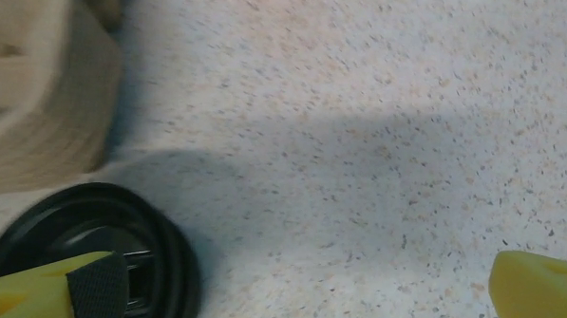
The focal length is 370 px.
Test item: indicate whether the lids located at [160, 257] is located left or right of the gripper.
Left.
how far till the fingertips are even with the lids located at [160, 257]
Roughly 46 millimetres.
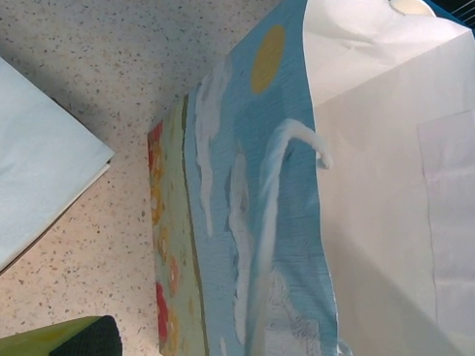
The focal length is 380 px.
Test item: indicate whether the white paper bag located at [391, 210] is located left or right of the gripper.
Right.
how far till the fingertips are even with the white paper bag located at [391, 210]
Roughly 168 millimetres.
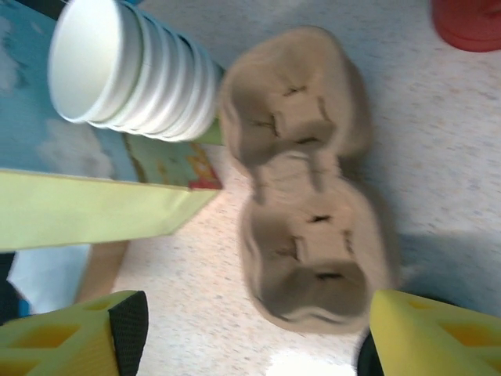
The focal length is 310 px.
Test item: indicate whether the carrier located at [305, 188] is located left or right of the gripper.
Right.
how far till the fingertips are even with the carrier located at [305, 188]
Roughly 123 millimetres.
